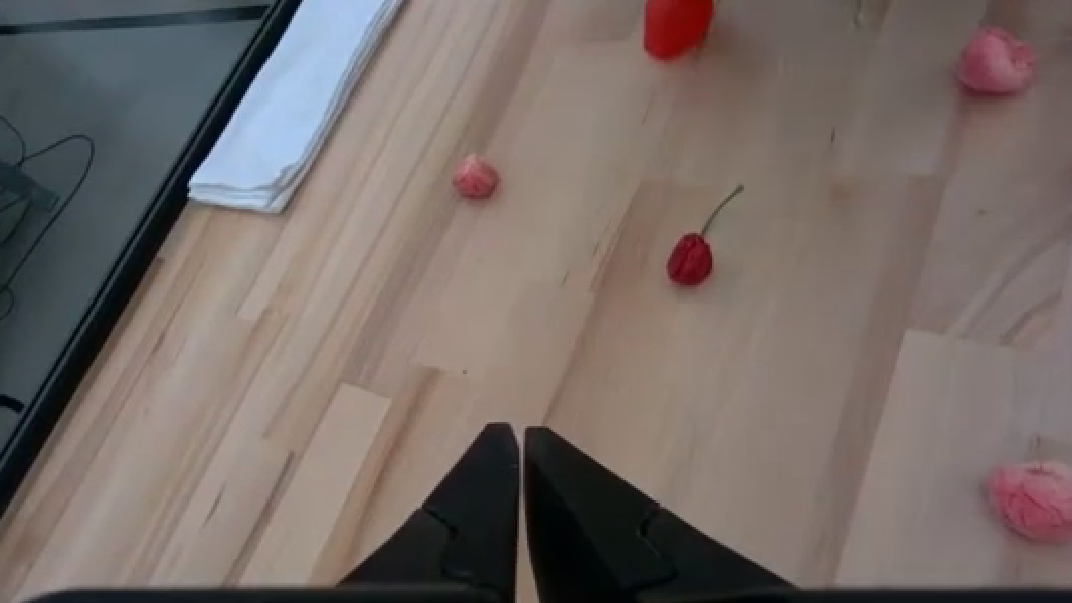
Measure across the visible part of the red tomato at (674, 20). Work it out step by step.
Real span ~ 3.8 cm
Edges: (644, 20), (710, 20)
Apparent span = 710 - 644 = 66 px
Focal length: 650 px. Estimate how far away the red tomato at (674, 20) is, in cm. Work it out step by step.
Distance = focal length * real span / apparent span = 650 * 3.8 / 66 = 37.4 cm
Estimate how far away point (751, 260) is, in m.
0.33
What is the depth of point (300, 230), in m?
0.48
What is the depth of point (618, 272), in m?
0.35
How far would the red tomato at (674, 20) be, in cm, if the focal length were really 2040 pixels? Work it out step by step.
Distance = focal length * real span / apparent span = 2040 * 3.8 / 66 = 117.5 cm
